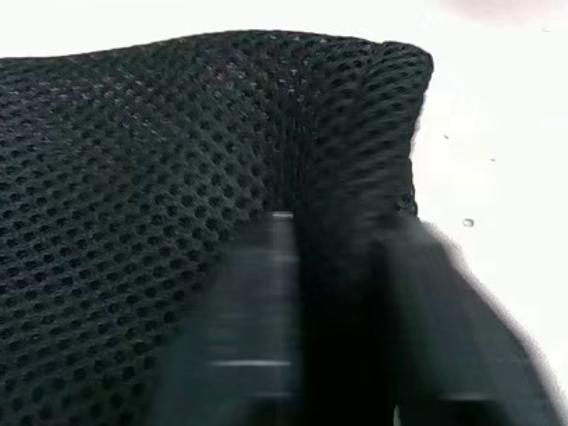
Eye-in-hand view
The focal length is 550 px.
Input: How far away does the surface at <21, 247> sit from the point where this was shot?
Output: Somewhere near 114 mm.
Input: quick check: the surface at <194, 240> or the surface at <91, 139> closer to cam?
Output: The surface at <194, 240>, by the look of it.
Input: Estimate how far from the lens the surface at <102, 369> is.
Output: The depth is 95 mm.
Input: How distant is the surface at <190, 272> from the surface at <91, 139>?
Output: Roughly 47 mm.
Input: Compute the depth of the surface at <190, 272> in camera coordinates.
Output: About 105 mm.
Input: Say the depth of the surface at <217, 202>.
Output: The surface at <217, 202> sits about 113 mm away.
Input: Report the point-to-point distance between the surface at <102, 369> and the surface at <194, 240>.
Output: Estimated: 29 mm.
